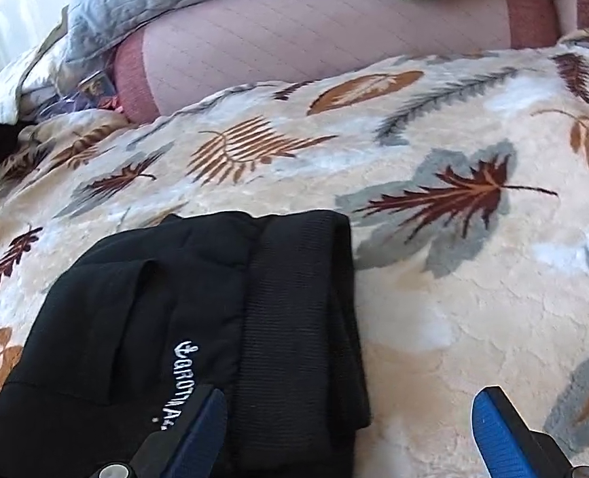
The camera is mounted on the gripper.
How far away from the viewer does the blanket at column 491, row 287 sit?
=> approximately 0.200m
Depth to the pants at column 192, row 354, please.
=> approximately 0.171m
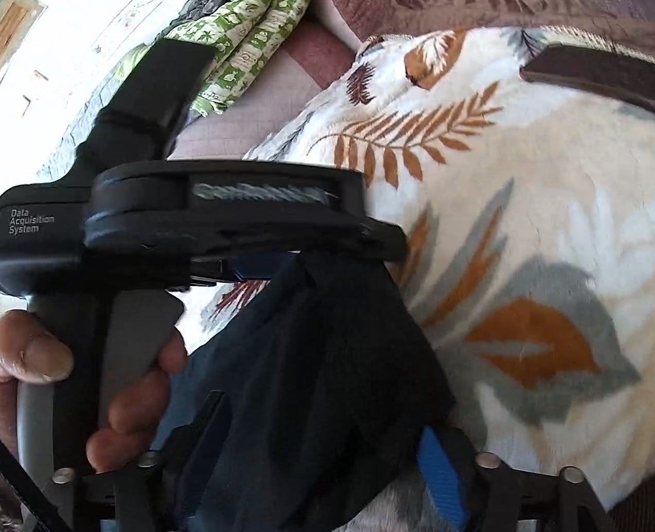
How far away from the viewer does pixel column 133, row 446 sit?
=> approximately 0.087m
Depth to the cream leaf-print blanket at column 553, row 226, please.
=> approximately 0.111m
